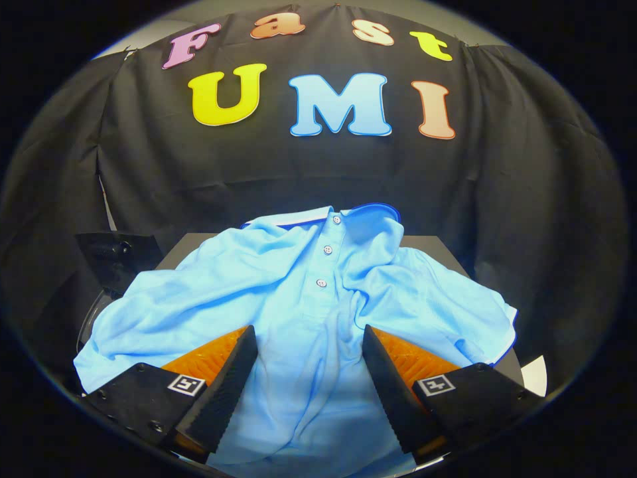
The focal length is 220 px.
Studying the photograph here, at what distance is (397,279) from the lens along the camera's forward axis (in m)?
0.17

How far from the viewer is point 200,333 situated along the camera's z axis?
127 millimetres

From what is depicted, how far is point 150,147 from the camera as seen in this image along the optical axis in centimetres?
61.0

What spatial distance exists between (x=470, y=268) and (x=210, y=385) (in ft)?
3.22

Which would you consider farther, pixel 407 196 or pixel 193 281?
pixel 407 196

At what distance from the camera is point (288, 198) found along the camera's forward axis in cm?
79.7

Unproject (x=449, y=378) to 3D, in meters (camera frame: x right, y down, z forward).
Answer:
(0.056, 0.067, 0.060)

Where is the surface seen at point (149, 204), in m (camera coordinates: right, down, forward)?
(-0.714, -0.177, 0.709)

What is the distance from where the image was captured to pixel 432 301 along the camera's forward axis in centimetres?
15.0

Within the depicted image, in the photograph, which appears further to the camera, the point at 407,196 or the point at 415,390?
the point at 407,196

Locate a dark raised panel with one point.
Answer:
(117, 255)

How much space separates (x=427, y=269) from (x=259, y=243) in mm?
172

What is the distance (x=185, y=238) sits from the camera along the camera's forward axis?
0.934 feet

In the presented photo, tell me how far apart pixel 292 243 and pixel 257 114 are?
2.293ft

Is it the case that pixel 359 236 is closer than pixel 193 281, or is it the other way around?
pixel 193 281

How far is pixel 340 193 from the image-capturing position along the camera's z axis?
780mm

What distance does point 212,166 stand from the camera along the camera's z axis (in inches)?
28.18

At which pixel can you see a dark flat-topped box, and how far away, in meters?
(435,247), 0.263 meters

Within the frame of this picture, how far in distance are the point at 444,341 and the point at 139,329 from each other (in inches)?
8.89
